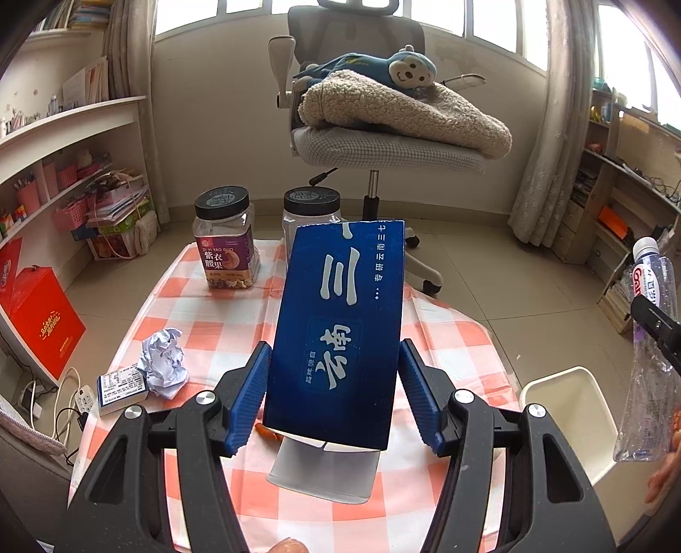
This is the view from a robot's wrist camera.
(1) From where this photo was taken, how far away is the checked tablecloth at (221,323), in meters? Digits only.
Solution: 0.390
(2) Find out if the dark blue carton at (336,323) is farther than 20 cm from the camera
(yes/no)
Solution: no
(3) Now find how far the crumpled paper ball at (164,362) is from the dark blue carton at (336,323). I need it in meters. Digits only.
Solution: 0.275
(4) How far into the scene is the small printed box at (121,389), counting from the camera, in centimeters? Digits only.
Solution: 24.8
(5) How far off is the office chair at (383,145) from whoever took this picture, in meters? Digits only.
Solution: 0.448
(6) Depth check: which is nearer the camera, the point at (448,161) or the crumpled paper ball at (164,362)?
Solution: crumpled paper ball at (164,362)
